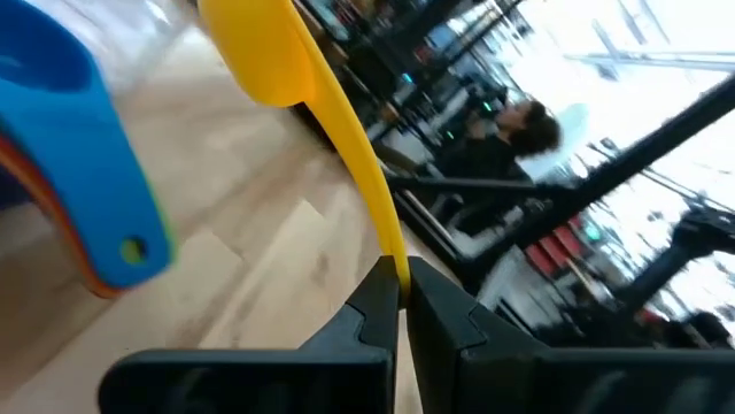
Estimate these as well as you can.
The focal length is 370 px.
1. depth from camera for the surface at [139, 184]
0.146 meters
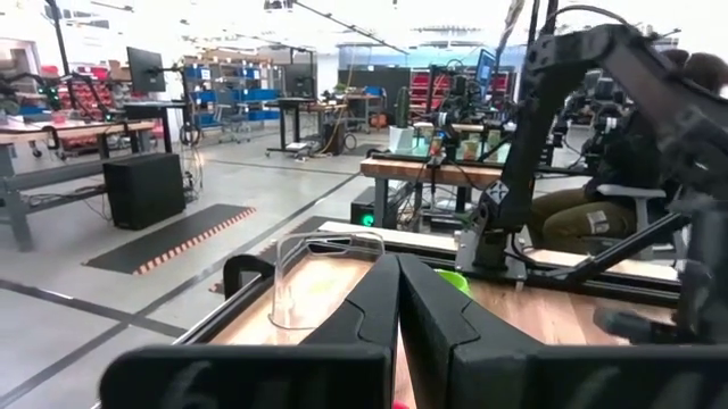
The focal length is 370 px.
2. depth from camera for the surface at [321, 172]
5.178 meters
